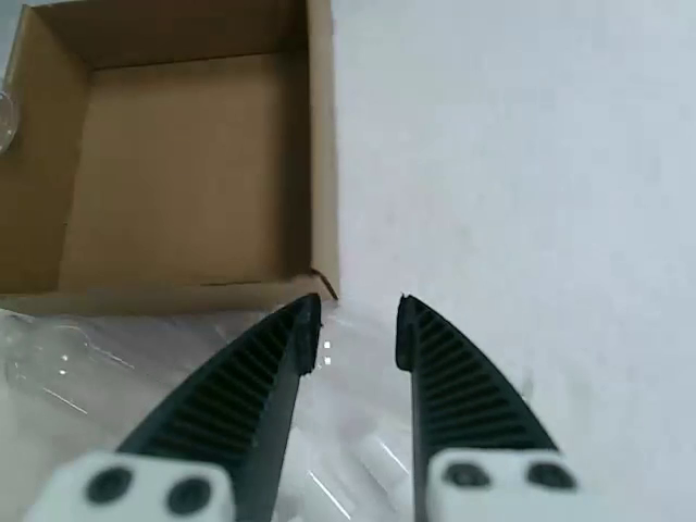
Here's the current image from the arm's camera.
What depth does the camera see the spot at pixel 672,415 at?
The spot at pixel 672,415 sits about 0.220 metres away.
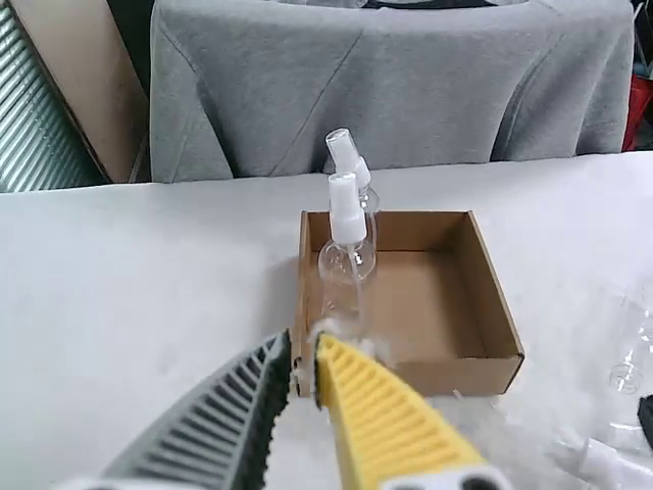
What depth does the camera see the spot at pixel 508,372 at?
The spot at pixel 508,372 sits about 0.356 metres away.
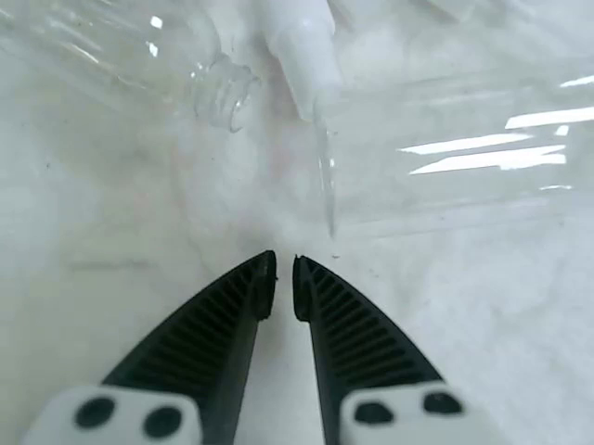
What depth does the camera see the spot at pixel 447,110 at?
The spot at pixel 447,110 sits about 0.145 metres away.
